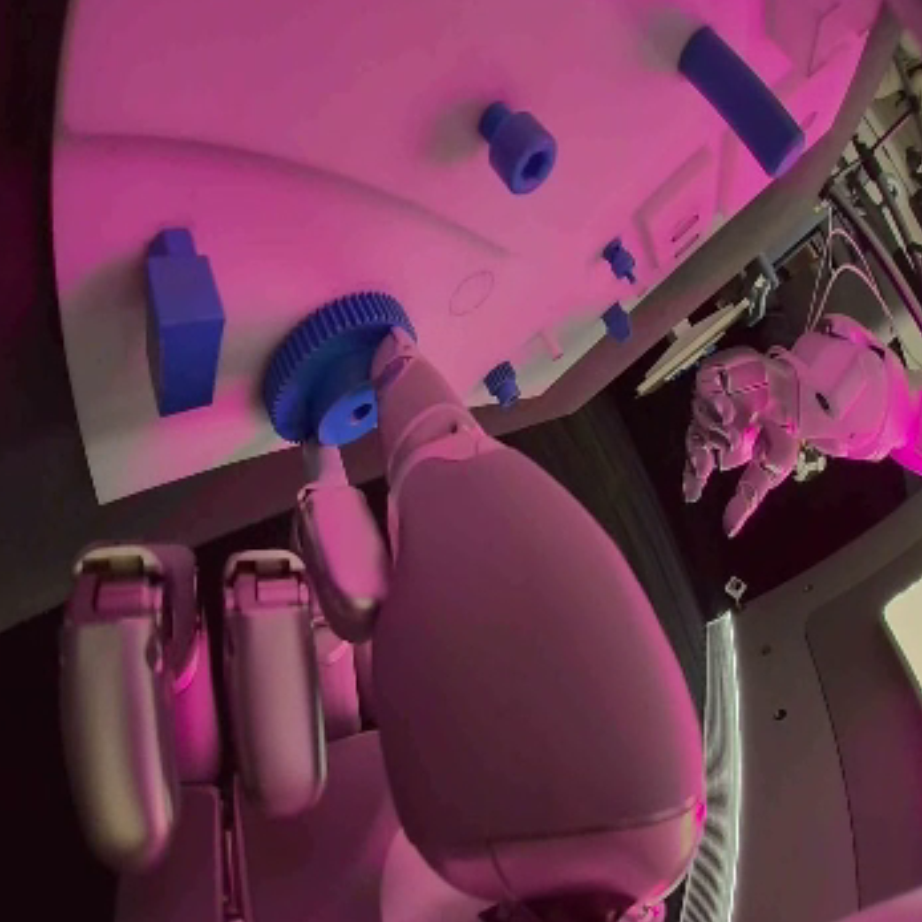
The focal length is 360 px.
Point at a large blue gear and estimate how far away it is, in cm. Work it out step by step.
Pixel: (317, 378)
Opposite edges: (303, 440), (365, 293)
Size in pixels = √((365 - 303)² + (440 - 293)²) = 160 px
Physical size ≈ 5.0 cm
Depth = focal length × physical size / size in pixels = 360 × 5.0 / 160 = 11.2 cm
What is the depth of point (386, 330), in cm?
11.3
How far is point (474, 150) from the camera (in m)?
0.071
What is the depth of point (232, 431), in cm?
13.1
